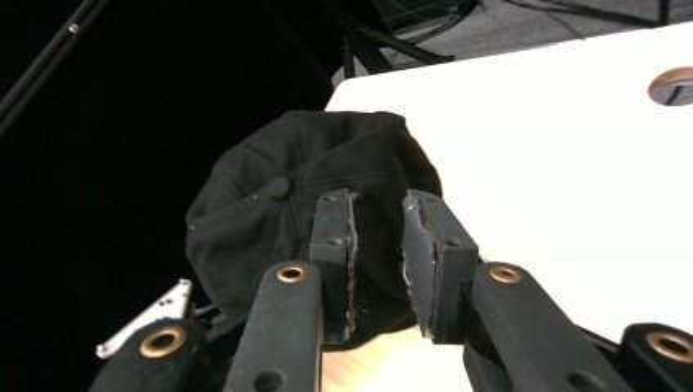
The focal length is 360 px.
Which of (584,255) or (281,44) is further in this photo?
(281,44)

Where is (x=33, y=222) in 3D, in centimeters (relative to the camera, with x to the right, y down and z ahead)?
(-84.4, 7.4, 95.3)

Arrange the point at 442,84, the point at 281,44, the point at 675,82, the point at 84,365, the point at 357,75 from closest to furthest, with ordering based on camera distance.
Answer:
the point at 675,82 → the point at 442,84 → the point at 84,365 → the point at 281,44 → the point at 357,75

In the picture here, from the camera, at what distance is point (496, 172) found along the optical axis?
431 millimetres

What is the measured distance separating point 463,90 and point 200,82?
37.79 inches

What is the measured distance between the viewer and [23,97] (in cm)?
87.2

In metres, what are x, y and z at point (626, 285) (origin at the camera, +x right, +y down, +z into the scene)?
(0.243, 0.077, 0.305)

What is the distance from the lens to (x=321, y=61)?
5.682 ft

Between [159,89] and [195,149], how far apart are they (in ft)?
0.710

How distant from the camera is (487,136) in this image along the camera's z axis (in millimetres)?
463

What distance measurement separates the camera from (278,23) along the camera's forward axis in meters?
1.368

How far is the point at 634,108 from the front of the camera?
36.5cm

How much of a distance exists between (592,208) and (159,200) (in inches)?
46.28

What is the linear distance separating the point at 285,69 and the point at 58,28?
718 mm

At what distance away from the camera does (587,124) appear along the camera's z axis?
1.275 feet

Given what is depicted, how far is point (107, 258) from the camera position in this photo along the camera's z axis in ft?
3.562

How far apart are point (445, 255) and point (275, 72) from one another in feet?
4.701

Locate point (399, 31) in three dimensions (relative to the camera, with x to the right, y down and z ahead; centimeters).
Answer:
(29.5, -90.0, 194.4)

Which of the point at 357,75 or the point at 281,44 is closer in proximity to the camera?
the point at 281,44

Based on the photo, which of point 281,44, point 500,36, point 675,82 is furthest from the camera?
point 500,36

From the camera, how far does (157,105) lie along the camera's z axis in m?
1.104

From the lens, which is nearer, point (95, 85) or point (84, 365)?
point (95, 85)

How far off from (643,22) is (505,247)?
4.392 feet
